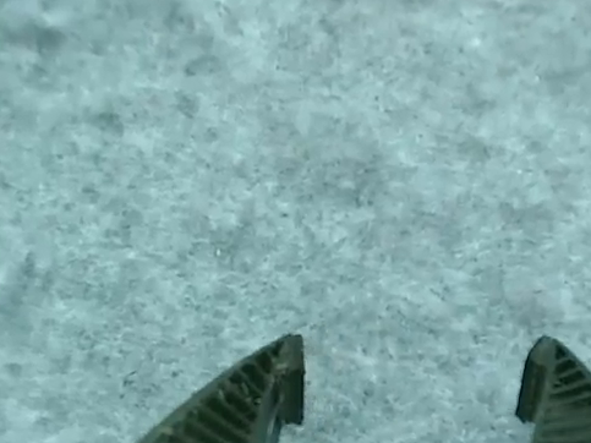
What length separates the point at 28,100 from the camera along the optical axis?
0.151 meters

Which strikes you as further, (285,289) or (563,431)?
(285,289)

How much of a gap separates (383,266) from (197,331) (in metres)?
0.049

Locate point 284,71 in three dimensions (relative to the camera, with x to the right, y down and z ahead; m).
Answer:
(-0.003, -0.039, 0.147)

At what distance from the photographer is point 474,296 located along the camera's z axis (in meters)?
0.134

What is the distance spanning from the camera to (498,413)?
5.08 inches

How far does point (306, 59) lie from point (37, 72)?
0.070 m

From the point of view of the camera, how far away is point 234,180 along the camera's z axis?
0.470 ft

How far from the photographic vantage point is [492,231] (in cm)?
13.6

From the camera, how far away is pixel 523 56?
14.3 cm

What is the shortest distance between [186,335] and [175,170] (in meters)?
0.042

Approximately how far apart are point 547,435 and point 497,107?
3.34 inches

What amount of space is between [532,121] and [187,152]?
0.294 ft

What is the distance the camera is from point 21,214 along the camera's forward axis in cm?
14.6

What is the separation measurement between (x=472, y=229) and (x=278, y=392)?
0.214ft

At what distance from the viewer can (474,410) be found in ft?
0.425

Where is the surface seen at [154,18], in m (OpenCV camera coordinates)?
(-0.037, -0.053, 0.152)

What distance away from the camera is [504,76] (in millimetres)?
142

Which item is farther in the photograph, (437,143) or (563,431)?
(437,143)

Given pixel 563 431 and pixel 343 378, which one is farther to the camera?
pixel 343 378

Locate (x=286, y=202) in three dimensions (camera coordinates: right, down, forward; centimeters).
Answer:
(-0.2, -0.5, 14.1)
